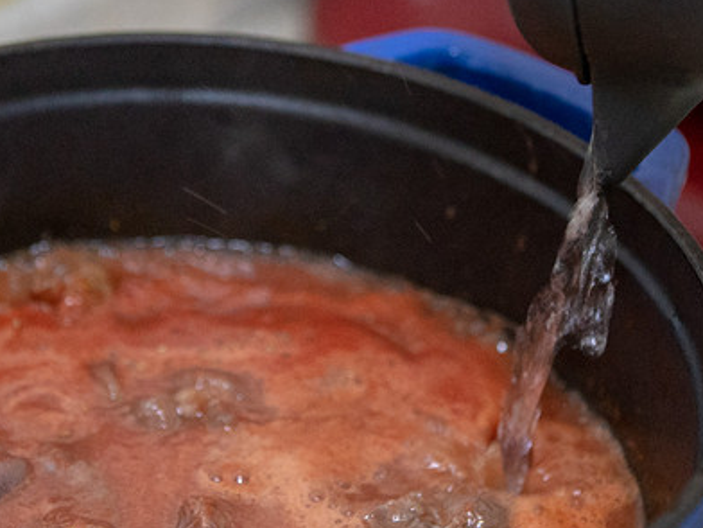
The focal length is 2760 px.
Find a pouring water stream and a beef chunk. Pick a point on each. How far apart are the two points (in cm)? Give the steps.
Pouring water stream: at (560, 322), depth ≈ 63.7 cm
Beef chunk: at (431, 525), depth ≈ 60.7 cm
Difference across the image ≈ 5.4 cm
Depth difference = 63.7 − 60.7 = 3.0 cm
Distance = √(difference across the image² + depth difference²) = √(5.4² + 3.0²) = 6.2 cm
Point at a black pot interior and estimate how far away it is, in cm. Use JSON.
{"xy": [189, 176], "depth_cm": 68.6}
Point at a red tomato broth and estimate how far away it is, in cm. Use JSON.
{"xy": [133, 451], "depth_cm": 63.7}
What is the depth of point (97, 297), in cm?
68.8
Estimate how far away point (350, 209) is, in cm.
68.9
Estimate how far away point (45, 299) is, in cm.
68.7
